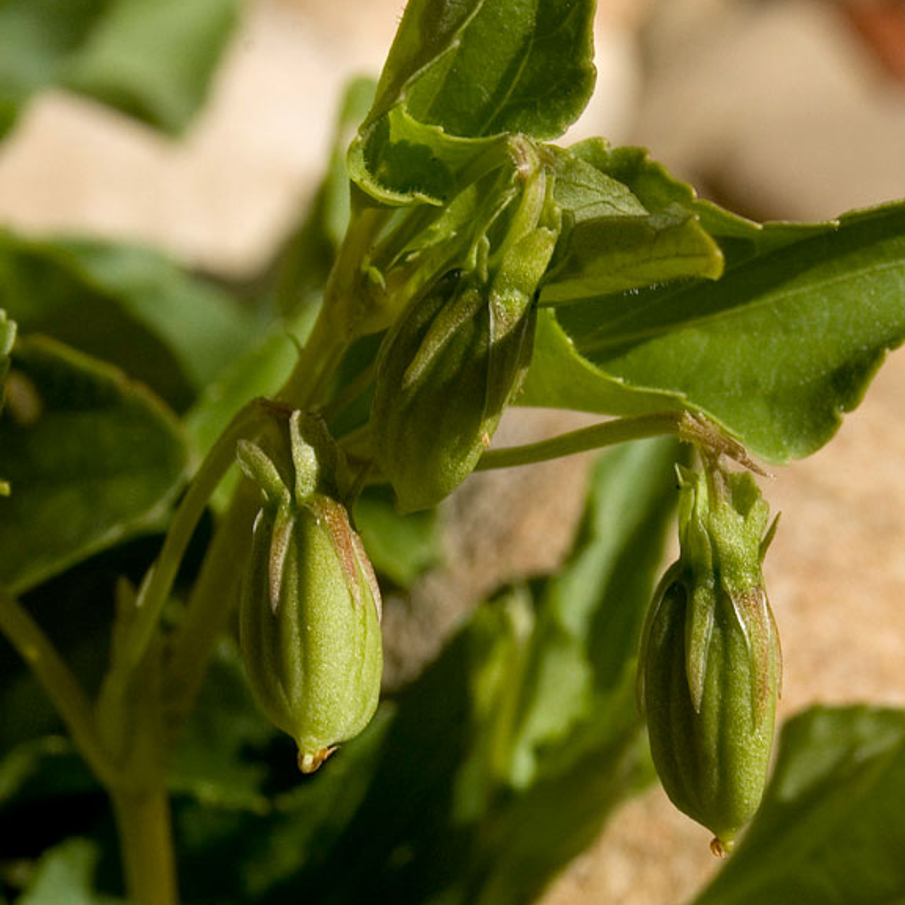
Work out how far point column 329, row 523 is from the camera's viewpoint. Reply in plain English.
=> I'd say 92mm.
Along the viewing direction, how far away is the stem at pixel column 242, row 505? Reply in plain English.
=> Roughly 103mm from the viewpoint.
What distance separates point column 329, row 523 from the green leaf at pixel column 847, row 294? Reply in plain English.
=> 22mm or so.
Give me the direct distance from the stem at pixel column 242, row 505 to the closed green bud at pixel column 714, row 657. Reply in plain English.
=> About 20mm, straight-line.
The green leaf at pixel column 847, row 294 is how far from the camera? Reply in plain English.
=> Its depth is about 103mm.
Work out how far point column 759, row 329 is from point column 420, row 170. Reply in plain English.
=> My estimate is 14mm.
